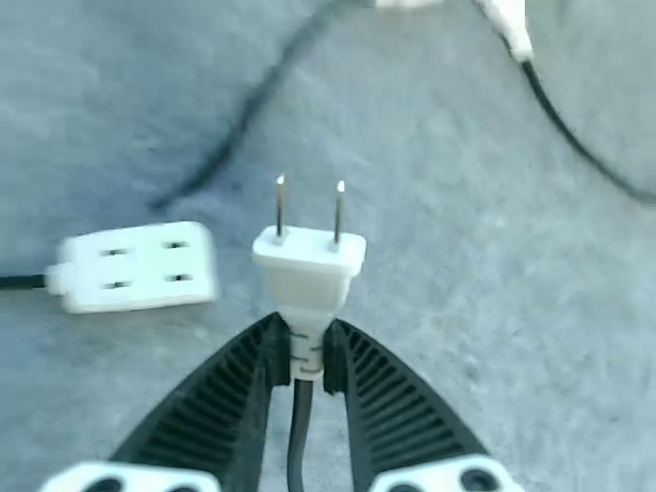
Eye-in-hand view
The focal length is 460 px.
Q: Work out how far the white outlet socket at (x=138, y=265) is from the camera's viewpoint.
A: 18.3 cm.
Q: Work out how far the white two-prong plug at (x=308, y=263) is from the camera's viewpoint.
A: 11.5 cm.
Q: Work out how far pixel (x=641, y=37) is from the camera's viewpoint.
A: 26.1 cm.
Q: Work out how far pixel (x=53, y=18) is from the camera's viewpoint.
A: 21.2 cm.
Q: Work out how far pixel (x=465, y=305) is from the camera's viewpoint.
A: 21.6 cm.
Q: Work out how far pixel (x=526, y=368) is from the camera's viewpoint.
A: 21.6 cm.
